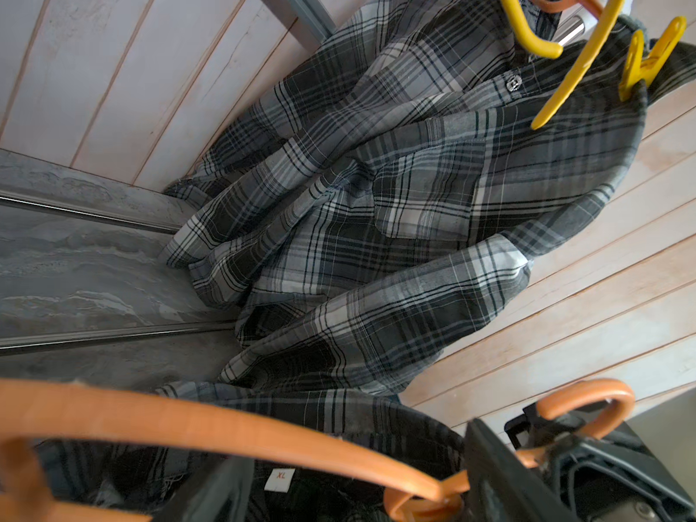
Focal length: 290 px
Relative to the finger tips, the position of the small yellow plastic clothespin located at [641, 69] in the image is higher.
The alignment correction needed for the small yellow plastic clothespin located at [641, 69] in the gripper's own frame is 0.197 meters right and 0.111 meters up.
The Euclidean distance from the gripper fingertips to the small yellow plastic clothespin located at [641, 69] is 0.288 meters.
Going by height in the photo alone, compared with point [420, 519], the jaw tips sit higher.
